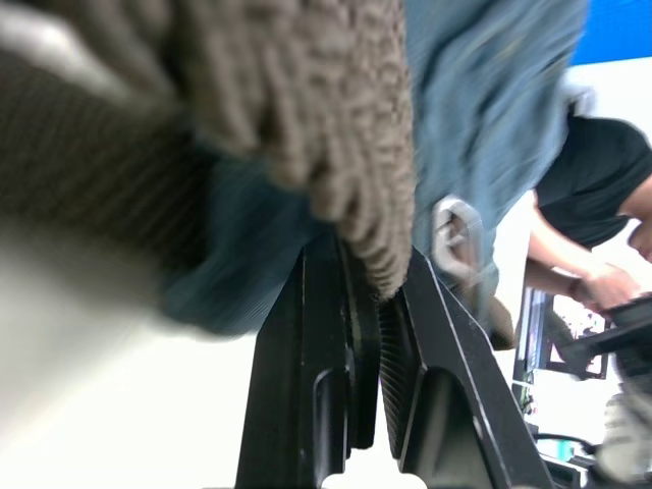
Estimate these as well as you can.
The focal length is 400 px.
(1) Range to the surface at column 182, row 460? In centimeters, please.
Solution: 11.8
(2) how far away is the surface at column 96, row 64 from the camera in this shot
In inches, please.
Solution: 2.8
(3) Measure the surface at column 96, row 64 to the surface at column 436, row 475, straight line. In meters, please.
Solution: 0.090
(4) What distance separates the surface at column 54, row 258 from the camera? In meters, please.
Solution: 0.090
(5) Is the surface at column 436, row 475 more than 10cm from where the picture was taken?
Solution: no
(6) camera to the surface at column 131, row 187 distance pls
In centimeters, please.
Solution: 8.7
